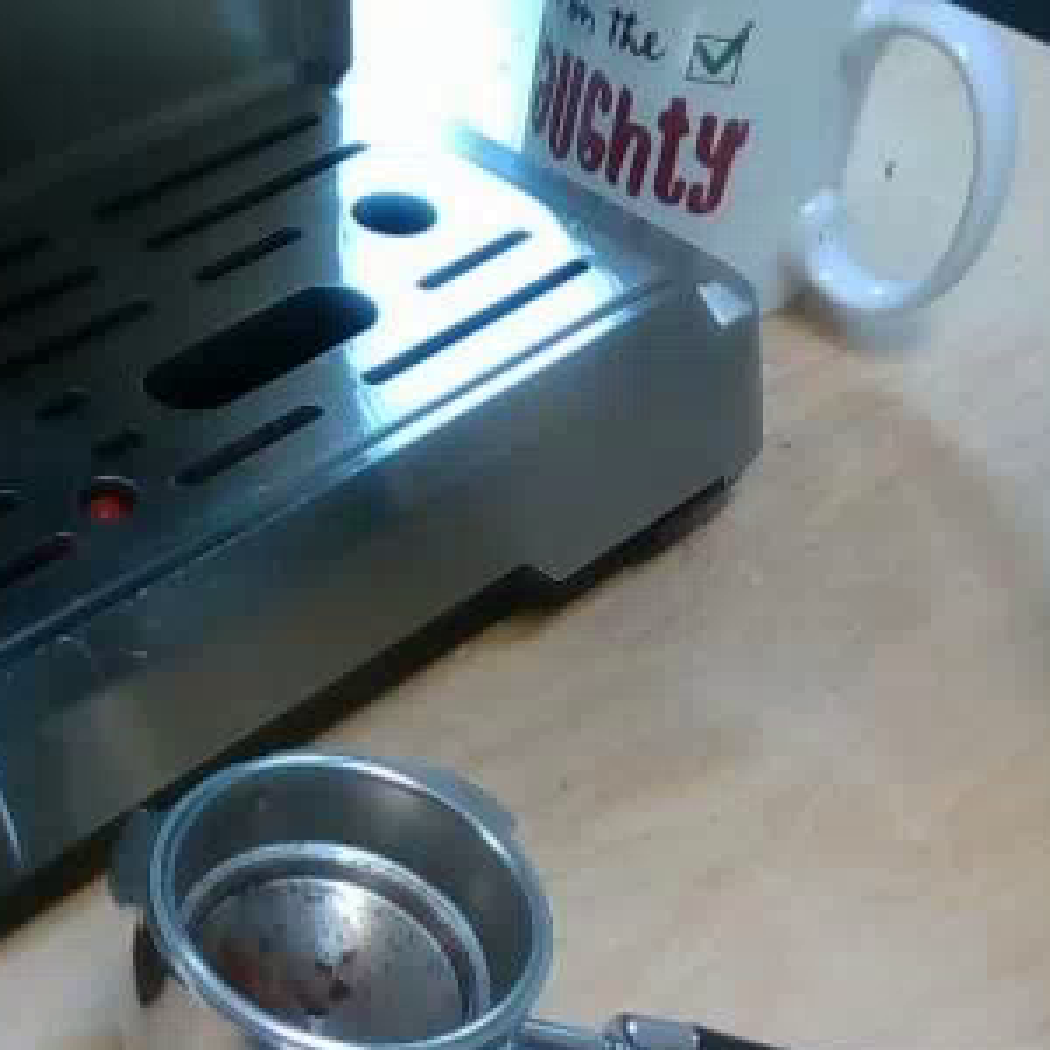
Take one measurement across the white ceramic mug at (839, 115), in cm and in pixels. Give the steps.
Actual span ~ 11.5 cm
Edge pixels: (530, 115), (1016, 115)
Span in the image = 1016 - 530 = 486 px
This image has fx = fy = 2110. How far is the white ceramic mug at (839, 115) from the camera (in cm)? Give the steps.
Depth = focal length * actual span / span in the image = 2110 * 11.5 / 486 = 49.9 cm
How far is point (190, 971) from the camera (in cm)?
28.8
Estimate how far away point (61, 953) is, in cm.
37.6
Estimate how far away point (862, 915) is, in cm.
39.6
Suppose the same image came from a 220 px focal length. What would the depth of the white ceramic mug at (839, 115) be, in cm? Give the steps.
Depth = focal length * actual span / span in the image = 220 * 11.5 / 486 = 5.2 cm
